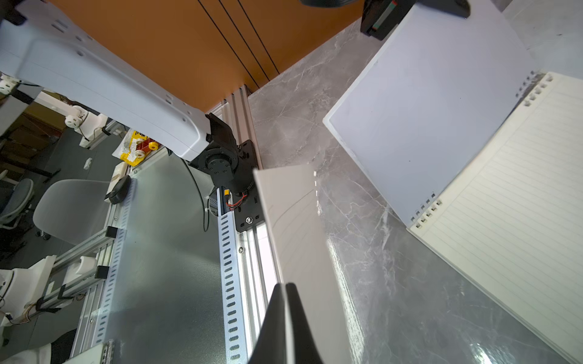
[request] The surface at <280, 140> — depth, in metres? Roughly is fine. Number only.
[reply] 0.45
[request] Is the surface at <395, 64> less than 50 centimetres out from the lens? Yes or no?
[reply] yes
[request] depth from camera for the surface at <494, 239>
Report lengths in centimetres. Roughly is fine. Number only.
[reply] 23
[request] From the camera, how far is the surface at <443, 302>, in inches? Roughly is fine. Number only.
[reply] 9
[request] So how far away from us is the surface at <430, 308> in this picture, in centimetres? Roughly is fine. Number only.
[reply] 23
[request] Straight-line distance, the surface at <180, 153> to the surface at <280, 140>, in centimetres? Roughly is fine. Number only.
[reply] 21
